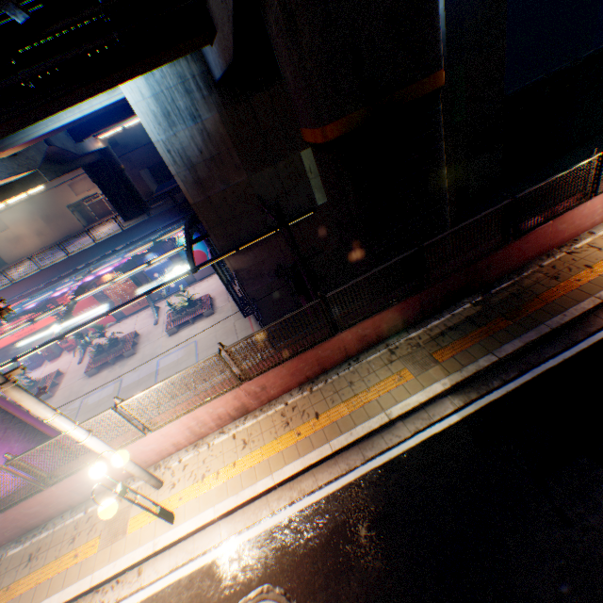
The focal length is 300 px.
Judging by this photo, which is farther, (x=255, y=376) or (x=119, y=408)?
(x=119, y=408)

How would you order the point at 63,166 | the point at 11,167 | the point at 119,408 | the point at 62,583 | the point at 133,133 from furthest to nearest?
1. the point at 133,133
2. the point at 63,166
3. the point at 119,408
4. the point at 11,167
5. the point at 62,583

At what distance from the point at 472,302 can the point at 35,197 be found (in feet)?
170

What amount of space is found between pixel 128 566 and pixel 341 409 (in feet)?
17.5

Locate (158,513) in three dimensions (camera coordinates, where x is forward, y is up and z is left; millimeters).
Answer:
(6090, -4291, 2883)

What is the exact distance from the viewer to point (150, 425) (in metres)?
6.98

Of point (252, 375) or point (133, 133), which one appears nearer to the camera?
point (252, 375)

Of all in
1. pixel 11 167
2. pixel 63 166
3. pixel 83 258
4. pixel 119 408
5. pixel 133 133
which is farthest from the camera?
pixel 133 133

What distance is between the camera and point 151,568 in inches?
239

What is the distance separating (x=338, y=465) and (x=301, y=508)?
1074 mm

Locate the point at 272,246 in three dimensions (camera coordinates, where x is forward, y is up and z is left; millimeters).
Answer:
(17734, 3242, 1690)

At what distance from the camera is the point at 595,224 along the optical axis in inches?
333

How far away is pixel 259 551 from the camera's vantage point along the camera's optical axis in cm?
563

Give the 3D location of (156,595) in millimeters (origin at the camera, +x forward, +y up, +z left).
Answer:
(5680, -5547, 2724)

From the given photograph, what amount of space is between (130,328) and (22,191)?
1470 centimetres

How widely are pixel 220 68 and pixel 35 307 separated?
27324 mm

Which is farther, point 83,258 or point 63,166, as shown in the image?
point 83,258

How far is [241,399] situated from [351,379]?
9.17ft

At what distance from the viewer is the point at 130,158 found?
40500 mm

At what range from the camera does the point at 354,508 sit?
562 centimetres

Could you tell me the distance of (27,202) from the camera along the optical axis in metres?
39.1

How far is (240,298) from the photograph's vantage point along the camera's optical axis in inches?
872

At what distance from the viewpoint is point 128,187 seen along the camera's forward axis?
32.2 meters
